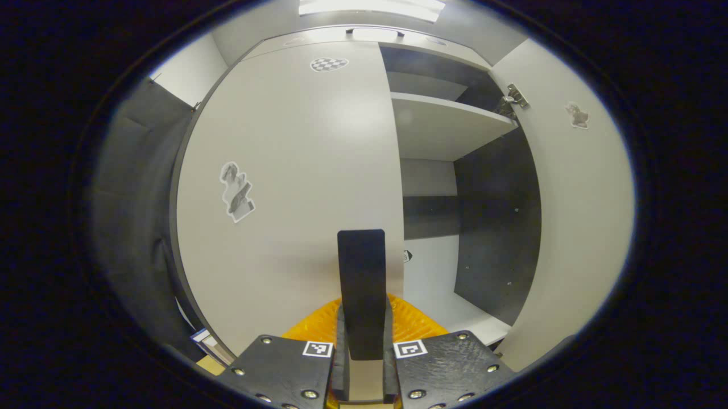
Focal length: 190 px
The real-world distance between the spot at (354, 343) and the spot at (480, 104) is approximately 470 millimetres.
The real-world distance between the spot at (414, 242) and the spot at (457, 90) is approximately 453 millimetres.
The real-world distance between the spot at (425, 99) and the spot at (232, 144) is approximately 235 millimetres.
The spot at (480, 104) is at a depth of 267 millimetres.
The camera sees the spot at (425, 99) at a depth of 189 millimetres.
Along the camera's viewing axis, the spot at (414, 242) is 435 millimetres out.
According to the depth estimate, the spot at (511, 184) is 243 millimetres from the camera.
